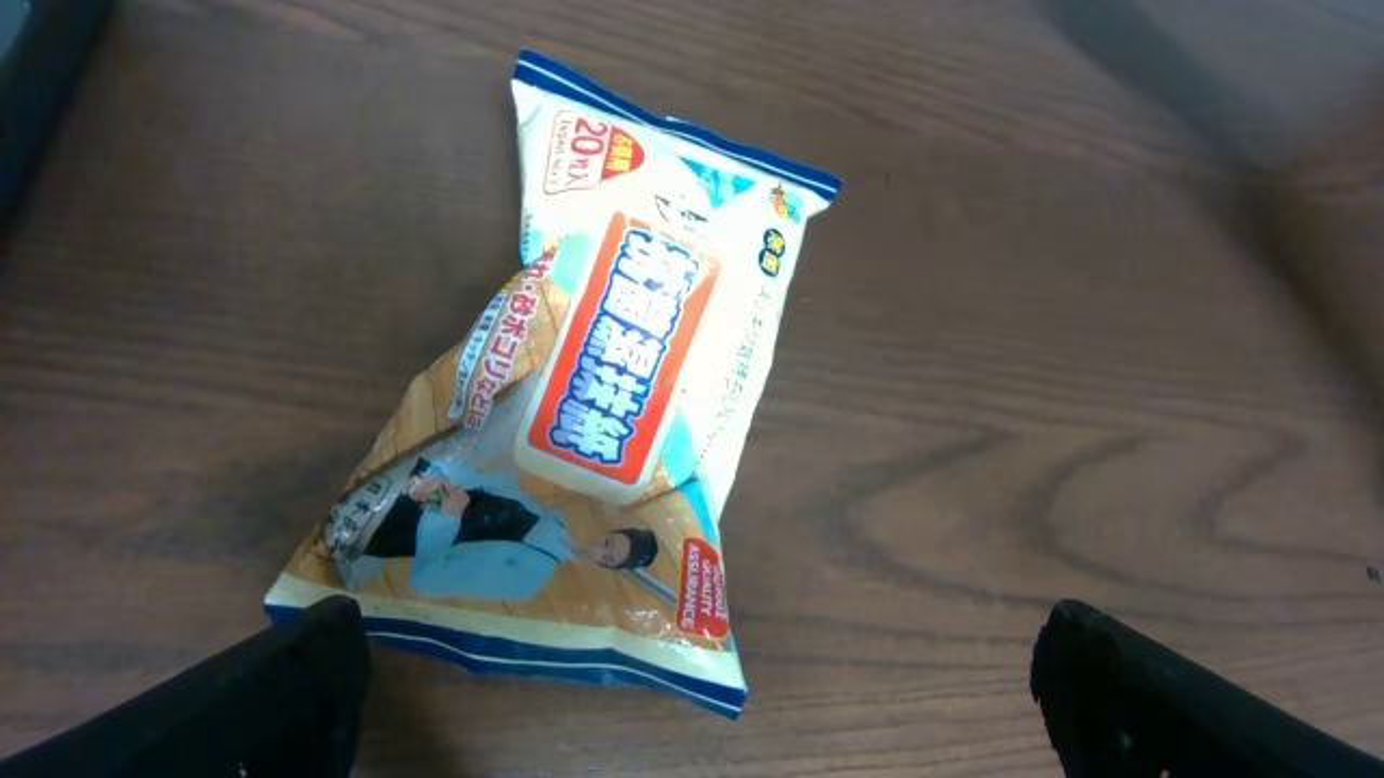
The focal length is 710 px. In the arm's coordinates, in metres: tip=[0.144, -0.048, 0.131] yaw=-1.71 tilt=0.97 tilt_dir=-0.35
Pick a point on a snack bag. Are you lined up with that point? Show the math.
Snack bag: at (515, 541)
Going straight down, the gripper lands at: (559, 701)
Offset right in the image ≈ -0.020 m
Offset up in the image ≈ 0.041 m
Image right, in the arm's axes = (cos(yaw), sin(yaw)) = (cos(-1.71), sin(-1.71)) = (-0.139, -0.990)
Image up, in the arm's axes = (-sin(yaw), cos(yaw)) = (0.990, -0.139)
Move = offset right × image right + offset up × image up = -0.020 × (-0.139, -0.990) + 0.041 × (0.990, -0.139) = (0.043, 0.014) m
Target = tip + move = (0.144, -0.048) + (0.043, 0.014) = (0.187, -0.034) m
Length of the move = √(0.043² + 0.014²) = 0.045 m
Lined up (within 0.02 m)? 0.045 ≥ 0.02, so no
